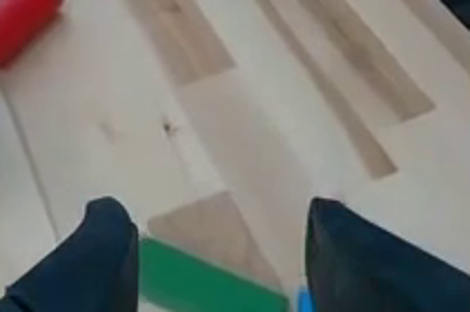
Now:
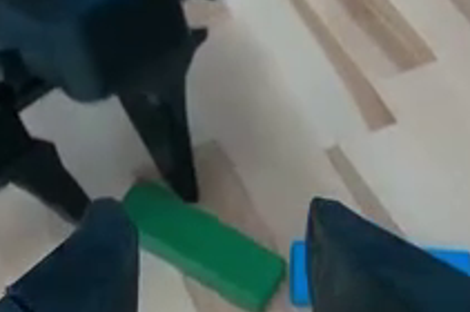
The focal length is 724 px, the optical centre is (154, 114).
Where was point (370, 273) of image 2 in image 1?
on the gripper
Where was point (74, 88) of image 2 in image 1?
moved
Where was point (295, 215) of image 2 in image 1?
[301, 262]
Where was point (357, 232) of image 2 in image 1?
on the gripper
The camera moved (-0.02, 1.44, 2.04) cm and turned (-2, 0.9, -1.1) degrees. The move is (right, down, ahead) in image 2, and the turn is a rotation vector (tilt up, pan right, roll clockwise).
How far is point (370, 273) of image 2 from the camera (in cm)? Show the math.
Same point in image 1: it moves with the camera, so can't triangulate
Estimated depth ≈ 8.1 cm
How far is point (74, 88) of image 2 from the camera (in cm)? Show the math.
Same point in image 1: it moved, so can't triangulate
Estimated depth ≈ 22.6 cm
